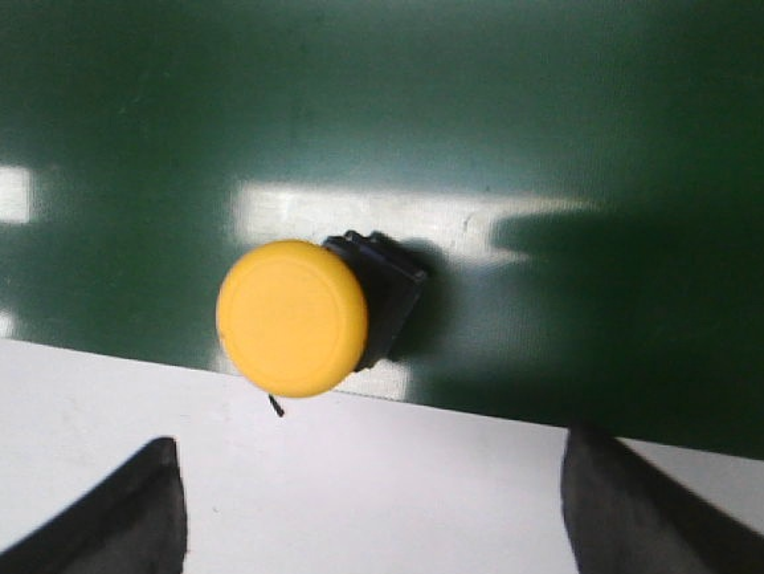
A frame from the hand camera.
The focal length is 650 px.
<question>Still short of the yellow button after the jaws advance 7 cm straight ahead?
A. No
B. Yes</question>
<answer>A</answer>
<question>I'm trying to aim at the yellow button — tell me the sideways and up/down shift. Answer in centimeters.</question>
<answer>2.0 cm left / 1.7 cm up</answer>
